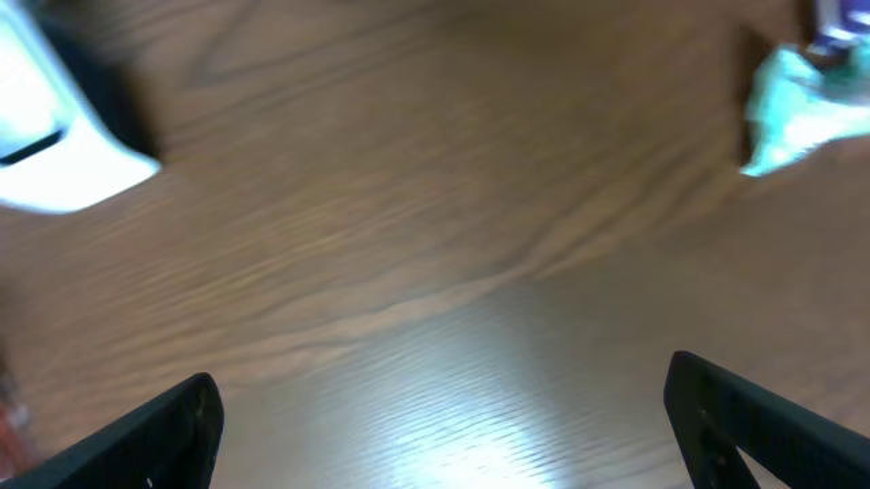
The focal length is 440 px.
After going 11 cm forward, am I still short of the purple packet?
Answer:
yes
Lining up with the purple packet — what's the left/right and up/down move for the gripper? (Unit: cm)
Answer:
Approximately 25.4 cm right and 7.7 cm up.
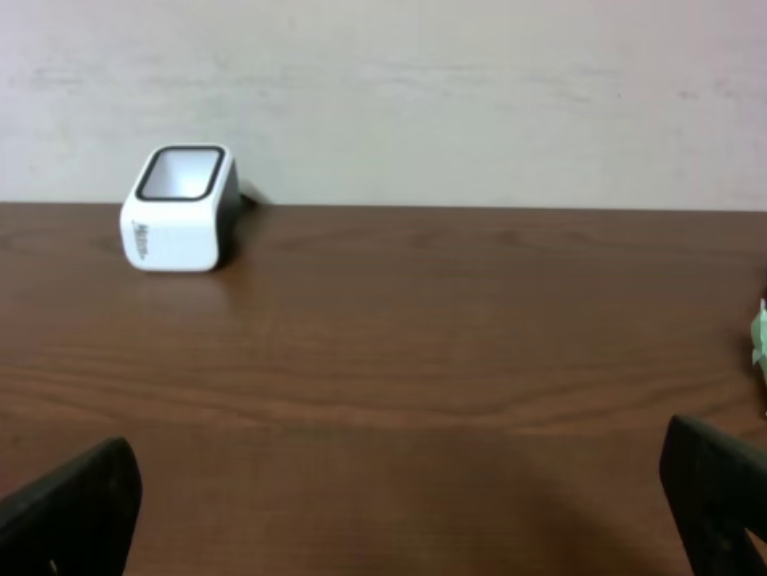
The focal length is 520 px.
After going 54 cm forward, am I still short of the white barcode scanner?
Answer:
no
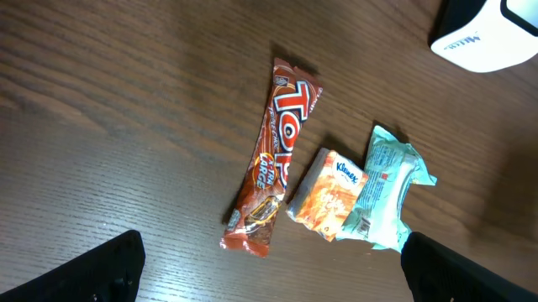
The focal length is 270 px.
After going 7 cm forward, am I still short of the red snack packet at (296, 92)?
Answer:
yes
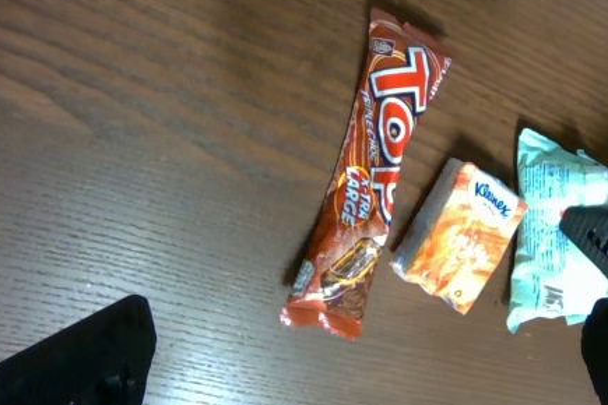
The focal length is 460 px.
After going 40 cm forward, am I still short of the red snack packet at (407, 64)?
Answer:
no
